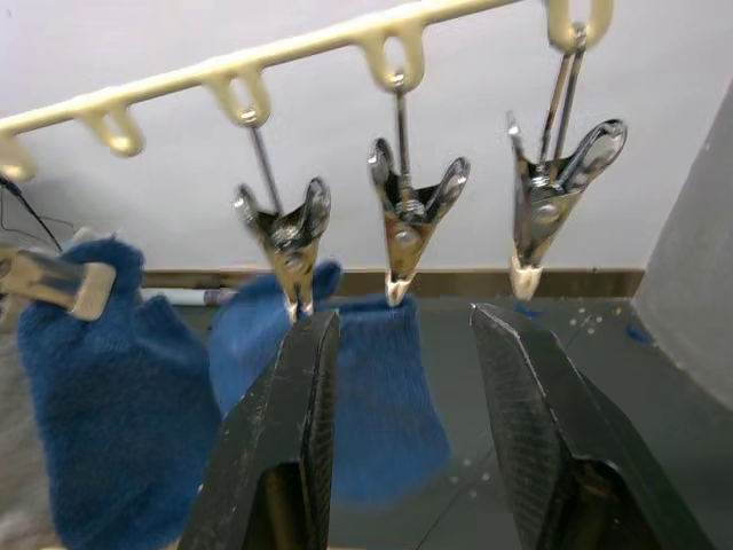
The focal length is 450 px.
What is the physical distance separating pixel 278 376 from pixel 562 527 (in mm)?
49

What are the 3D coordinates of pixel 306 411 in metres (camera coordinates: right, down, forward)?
(-0.009, 0.021, 0.068)

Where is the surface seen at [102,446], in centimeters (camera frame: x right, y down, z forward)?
(-12.3, 8.1, 20.4)

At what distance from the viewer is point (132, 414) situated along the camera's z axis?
0.695 ft

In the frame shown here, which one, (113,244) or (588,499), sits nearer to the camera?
(588,499)

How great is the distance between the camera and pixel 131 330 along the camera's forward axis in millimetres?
206

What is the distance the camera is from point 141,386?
211 mm

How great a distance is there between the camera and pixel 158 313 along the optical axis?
23.6cm

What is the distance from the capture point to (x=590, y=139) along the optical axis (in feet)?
0.51

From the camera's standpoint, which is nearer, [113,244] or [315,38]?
[315,38]

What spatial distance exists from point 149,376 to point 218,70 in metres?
0.15

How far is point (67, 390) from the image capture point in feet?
0.61

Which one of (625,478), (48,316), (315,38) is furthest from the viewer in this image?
(48,316)

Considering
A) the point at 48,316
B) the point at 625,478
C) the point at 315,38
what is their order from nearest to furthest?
1. the point at 625,478
2. the point at 315,38
3. the point at 48,316

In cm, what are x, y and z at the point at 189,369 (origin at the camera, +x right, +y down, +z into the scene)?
(-9.4, 5.2, 23.5)

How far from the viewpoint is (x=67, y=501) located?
0.648 feet

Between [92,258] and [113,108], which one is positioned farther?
[92,258]

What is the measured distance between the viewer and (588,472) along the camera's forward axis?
0.06m

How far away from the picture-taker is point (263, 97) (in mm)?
148

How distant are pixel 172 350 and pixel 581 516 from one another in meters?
0.21

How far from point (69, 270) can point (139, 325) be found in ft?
0.15

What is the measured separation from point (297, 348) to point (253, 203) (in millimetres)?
90

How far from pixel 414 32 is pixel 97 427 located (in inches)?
8.26
